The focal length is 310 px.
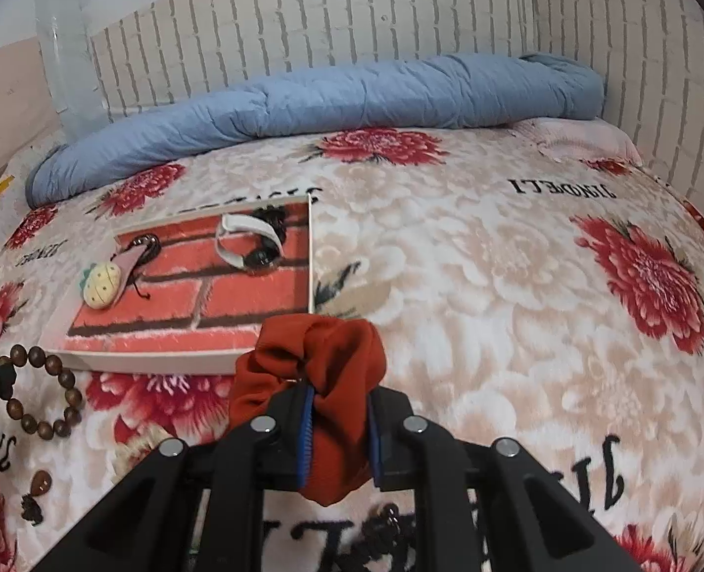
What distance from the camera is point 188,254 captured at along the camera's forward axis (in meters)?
0.354

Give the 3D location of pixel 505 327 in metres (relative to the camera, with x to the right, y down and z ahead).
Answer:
(0.136, 0.037, 0.244)

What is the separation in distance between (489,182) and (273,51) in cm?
93.3

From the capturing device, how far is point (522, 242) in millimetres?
329

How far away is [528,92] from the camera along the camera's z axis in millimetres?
571

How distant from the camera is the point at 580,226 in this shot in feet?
1.157

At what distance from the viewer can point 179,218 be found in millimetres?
377

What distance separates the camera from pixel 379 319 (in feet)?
0.873

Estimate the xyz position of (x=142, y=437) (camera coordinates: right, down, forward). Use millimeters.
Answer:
(-152, 112, 165)

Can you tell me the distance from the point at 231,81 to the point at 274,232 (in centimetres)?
98.9

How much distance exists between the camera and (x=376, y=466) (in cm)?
6.6

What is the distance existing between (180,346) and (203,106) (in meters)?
0.704

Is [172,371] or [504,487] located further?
[172,371]

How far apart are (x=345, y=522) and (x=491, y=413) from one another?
12.5 centimetres

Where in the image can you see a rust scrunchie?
(321, 357)

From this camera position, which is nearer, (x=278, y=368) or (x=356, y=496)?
(x=278, y=368)

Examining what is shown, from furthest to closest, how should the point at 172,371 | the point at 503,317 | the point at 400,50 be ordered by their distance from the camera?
the point at 400,50 → the point at 503,317 → the point at 172,371

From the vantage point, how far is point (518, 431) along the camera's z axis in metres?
0.177
